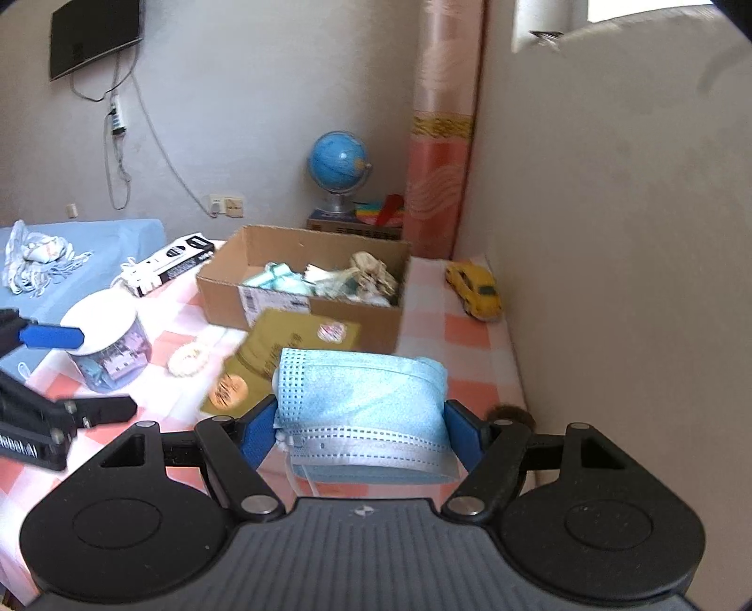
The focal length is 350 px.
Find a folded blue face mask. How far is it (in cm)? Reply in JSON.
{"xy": [362, 404], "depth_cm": 11.9}
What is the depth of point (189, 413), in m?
0.291
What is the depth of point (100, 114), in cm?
109.5
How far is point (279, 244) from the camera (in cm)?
45.6
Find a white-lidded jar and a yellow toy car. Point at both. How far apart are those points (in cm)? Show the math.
White-lidded jar: pixel (108, 348), depth ≈ 27.5 cm
Yellow toy car: pixel (475, 292), depth ≈ 42.2 cm
Offset in the image plane ≈ 39.3 cm
Depth offset = 42.2 - 27.5 = 14.7 cm
Straight-line distance = √(offset in the image plane² + depth offset²) = √(39.3² + 14.7²) = 42.0 cm
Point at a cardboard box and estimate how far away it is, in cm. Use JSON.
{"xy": [301, 301], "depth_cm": 33.9}
